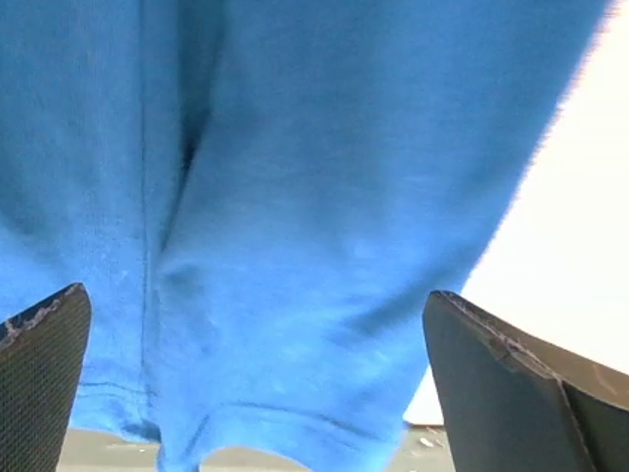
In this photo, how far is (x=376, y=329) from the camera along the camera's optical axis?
7.87 inches

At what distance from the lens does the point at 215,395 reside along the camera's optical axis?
0.212 metres

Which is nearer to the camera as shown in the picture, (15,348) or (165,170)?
(15,348)

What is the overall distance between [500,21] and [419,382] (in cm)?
12.6

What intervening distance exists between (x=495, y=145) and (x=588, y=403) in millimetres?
101

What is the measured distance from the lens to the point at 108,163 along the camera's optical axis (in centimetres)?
15.9

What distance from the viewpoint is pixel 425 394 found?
234mm

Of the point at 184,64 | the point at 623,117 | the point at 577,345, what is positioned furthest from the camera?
the point at 577,345

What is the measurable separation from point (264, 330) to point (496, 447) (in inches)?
4.08

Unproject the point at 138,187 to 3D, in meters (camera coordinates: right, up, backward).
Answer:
(-0.051, 0.014, -0.164)

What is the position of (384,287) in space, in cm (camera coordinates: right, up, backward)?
(2.2, -1.7, -19.1)

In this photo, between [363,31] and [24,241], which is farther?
[24,241]

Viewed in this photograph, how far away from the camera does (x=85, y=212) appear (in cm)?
16.8

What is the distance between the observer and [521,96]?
0.527 ft

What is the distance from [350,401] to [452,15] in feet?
0.457

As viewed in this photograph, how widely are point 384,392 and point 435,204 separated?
7.8cm

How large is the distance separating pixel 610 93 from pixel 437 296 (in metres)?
0.076

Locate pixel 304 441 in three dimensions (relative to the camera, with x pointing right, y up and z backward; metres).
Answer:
(-0.004, -0.081, -0.230)

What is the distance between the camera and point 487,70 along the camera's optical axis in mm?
154

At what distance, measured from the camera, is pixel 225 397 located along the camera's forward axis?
0.215m

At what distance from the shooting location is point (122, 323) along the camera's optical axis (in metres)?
0.192

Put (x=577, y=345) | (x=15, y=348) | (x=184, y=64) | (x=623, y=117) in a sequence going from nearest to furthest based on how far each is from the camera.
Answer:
(x=15, y=348)
(x=184, y=64)
(x=623, y=117)
(x=577, y=345)
